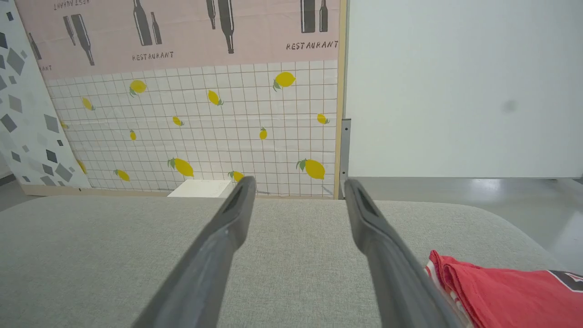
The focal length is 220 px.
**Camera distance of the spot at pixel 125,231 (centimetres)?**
37.0 centimeters

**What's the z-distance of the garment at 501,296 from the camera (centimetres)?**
20.7 centimeters

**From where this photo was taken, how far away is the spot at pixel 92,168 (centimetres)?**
110.4 centimeters

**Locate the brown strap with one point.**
Not in this picture

